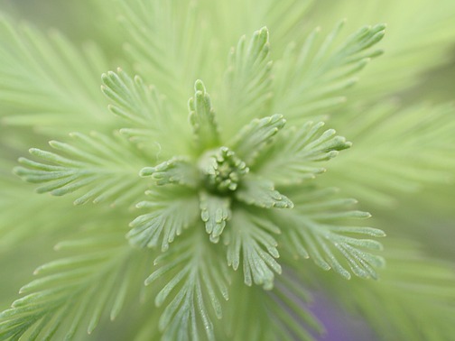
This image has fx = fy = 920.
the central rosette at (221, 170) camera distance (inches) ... 4
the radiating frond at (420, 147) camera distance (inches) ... 4
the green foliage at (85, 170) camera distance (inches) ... 4
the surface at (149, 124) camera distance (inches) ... 4
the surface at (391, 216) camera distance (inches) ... 5
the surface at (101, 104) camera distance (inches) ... 5
